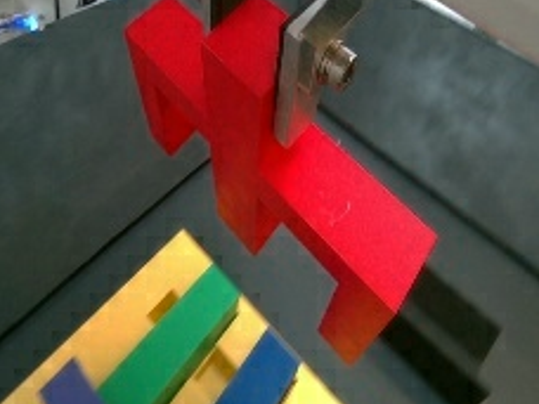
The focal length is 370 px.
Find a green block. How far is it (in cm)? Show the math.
Position in the image: (138, 393)
Edges: (152, 331), (194, 368)
Size in the image = √((194 − 152)² + (368 − 331)²) = 56 px
True size ≈ 4.6 cm
Depth = focal length × true size / size in the image = 370 × 4.6 / 56 = 30.4 cm
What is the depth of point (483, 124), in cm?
55.8
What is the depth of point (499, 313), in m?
0.471
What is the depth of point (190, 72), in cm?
17.6
